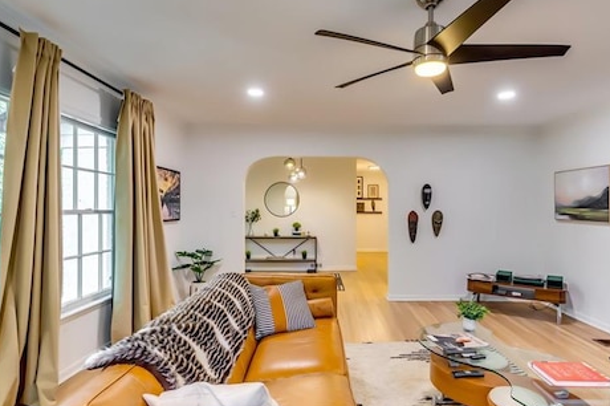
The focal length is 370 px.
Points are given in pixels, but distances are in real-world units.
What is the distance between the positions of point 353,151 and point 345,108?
1181mm

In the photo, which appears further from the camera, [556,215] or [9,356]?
[556,215]

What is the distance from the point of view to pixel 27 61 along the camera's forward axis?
2.45m

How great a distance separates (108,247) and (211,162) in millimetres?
2127

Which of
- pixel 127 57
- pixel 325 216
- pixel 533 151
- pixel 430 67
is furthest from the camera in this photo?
pixel 325 216

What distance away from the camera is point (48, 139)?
103 inches

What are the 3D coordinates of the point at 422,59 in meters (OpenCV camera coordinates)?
(0.66, -0.80, 2.08)

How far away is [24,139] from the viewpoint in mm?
2415

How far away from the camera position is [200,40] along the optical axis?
9.02 feet

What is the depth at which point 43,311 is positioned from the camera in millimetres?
2548

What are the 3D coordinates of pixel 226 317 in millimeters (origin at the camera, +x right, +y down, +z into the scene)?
(-488, 721, 2345)

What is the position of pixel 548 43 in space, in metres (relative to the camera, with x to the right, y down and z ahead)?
(1.78, -1.16, 2.66)

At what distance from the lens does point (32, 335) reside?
8.00 ft

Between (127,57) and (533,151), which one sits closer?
(127,57)

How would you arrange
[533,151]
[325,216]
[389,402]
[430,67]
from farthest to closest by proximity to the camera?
[325,216], [533,151], [389,402], [430,67]

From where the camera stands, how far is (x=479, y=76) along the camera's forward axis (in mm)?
3342

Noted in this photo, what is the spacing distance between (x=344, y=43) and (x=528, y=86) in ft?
7.08

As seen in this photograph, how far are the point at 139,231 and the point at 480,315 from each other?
10.0 ft

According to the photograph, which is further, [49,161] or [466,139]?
[466,139]

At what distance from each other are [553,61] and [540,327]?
298cm

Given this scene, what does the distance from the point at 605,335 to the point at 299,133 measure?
176 inches

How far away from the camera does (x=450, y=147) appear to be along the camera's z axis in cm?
547

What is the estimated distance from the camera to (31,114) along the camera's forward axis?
248cm
